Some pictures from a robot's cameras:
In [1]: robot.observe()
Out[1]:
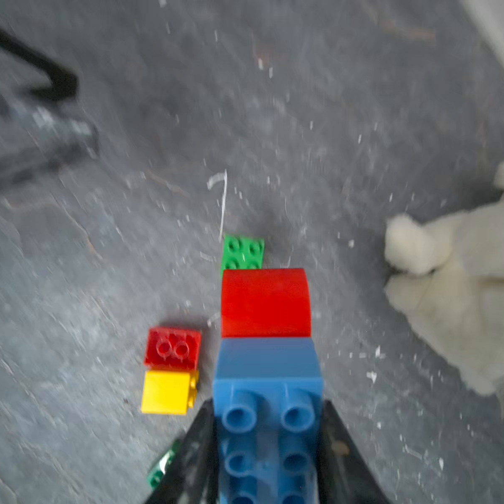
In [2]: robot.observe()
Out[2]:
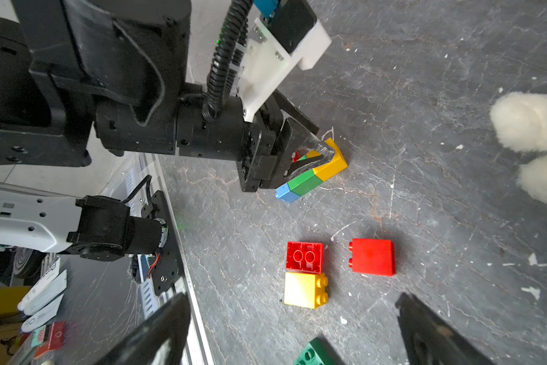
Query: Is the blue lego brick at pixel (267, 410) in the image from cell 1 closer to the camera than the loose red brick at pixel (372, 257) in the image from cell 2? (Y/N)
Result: Y
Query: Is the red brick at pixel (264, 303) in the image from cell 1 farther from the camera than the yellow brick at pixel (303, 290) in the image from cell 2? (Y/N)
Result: N
